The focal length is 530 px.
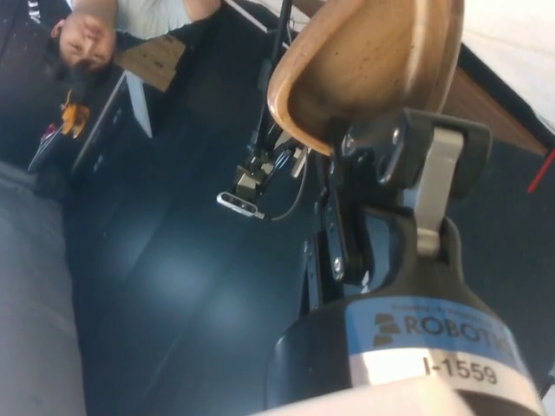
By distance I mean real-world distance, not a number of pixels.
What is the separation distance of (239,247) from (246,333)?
386 mm

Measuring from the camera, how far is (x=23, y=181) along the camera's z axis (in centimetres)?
439.3

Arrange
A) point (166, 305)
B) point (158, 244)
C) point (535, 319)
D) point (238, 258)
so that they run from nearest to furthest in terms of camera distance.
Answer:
point (535, 319), point (238, 258), point (166, 305), point (158, 244)

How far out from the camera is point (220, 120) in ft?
8.819

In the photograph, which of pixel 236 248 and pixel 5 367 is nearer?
pixel 236 248

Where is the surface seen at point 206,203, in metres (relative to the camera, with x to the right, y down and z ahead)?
(-0.342, -0.067, 2.483)

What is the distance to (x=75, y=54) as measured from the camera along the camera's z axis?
151.0cm

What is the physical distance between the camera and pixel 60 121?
3164mm

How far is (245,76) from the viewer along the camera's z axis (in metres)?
2.627

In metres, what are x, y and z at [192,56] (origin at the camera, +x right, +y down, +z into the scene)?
(-0.544, -1.014, 3.339)

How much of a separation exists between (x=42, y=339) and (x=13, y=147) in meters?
2.093

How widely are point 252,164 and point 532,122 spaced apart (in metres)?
0.572

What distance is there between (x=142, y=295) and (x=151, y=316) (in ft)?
0.656

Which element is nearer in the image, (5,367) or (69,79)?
(69,79)

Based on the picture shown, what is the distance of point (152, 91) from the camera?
3.372 meters

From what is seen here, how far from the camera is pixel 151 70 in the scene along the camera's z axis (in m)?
3.218

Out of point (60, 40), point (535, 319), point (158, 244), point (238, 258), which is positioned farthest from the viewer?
point (158, 244)

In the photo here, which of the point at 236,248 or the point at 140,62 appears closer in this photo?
the point at 236,248

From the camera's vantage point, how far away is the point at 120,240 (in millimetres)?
3171

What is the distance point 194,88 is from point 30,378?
1770mm

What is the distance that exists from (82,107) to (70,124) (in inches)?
4.90

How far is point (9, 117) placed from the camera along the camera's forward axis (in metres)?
4.160

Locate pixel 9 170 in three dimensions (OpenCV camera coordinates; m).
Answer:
(-2.183, -0.382, 4.313)
